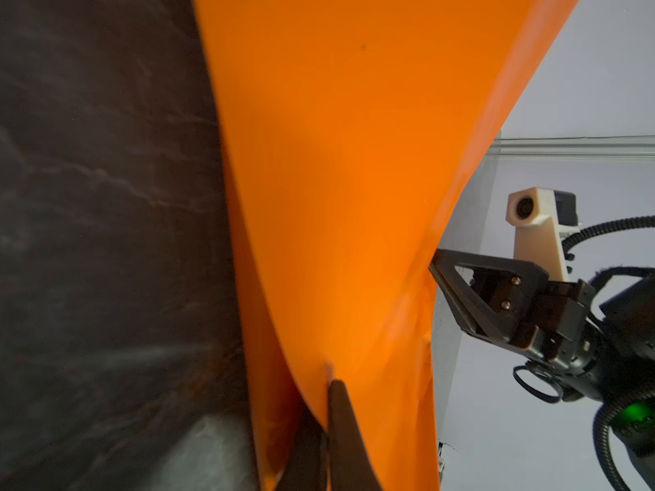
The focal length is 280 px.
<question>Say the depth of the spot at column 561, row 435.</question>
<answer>60.5 cm</answer>
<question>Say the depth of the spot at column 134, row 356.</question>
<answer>6.3 cm</answer>
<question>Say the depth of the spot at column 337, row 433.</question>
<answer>7.0 cm</answer>
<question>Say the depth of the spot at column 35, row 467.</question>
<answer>5.1 cm</answer>
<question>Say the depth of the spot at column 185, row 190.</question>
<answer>6.5 cm</answer>
